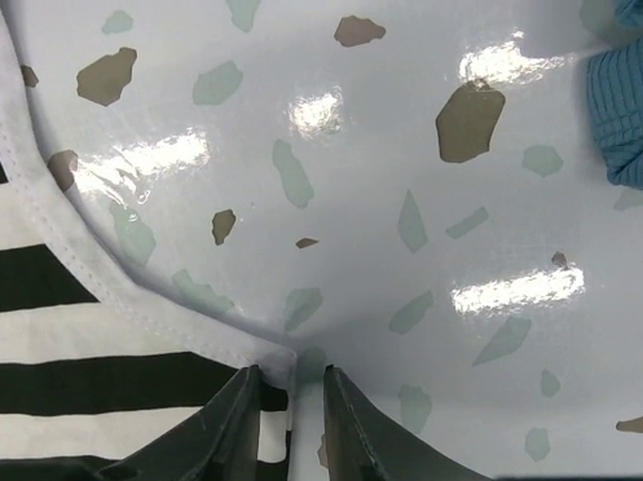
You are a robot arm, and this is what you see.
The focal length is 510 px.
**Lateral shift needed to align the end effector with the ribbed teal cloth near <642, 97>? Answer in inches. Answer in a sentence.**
The arm's lateral step to align the jaws with the ribbed teal cloth near <642, 97> is 2.8 in to the right.

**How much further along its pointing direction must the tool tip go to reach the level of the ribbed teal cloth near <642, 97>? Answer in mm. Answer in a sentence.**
The approach depth from the fingertips to the ribbed teal cloth near <642, 97> is about 16 mm.

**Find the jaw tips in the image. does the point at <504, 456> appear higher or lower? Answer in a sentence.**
The point at <504, 456> is lower in the image.

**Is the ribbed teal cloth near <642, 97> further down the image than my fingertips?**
No.

